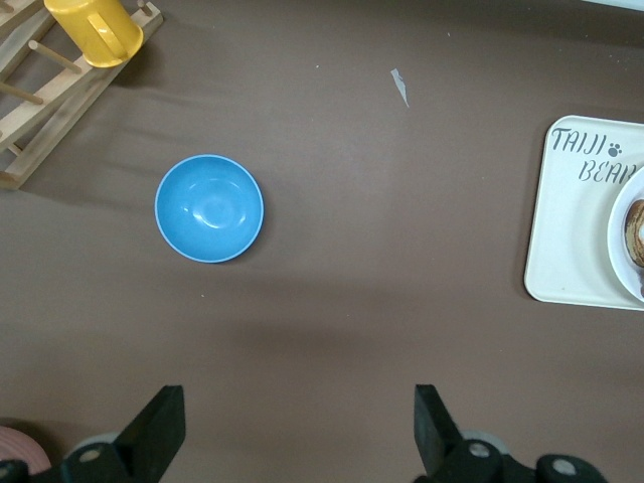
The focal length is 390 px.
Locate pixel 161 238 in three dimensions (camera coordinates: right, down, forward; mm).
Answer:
(-225, -10, 535)

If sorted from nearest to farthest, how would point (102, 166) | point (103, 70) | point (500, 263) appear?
point (103, 70)
point (102, 166)
point (500, 263)

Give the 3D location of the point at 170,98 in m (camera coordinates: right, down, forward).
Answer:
(-0.206, -0.197, 0.517)

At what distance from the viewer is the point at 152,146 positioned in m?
0.522

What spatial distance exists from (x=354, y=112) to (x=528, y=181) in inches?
10.46

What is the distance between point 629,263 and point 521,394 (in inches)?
9.84

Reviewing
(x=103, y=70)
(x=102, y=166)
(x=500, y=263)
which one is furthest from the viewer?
(x=500, y=263)

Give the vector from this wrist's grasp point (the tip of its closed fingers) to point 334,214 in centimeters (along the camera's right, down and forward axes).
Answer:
(2.3, -10.6, 37.8)

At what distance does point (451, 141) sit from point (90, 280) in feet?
1.760

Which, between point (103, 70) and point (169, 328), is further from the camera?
point (169, 328)

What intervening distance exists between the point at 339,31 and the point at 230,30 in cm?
14.4

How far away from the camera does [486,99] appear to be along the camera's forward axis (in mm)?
536

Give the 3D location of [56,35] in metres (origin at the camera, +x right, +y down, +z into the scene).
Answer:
(-0.348, -0.273, 0.502)

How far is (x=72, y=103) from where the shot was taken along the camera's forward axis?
49.4cm

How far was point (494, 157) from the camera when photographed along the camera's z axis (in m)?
0.544

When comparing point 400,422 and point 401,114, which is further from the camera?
point 400,422

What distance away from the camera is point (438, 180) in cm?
54.4

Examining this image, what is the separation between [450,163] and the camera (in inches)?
21.35

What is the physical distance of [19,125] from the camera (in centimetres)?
44.7

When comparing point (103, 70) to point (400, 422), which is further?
point (400, 422)

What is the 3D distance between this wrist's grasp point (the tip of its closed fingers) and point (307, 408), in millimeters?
439

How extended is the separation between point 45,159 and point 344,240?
1.368 ft

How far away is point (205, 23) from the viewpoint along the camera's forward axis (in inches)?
20.06

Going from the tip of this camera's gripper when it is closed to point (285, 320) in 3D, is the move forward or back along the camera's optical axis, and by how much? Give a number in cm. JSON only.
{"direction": "forward", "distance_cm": 38.9}

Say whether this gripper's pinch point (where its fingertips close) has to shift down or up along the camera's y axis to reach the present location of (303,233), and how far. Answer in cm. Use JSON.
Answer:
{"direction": "up", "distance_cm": 7.9}

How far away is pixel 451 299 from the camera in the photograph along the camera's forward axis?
56.1cm

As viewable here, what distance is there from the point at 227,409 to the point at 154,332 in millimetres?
152
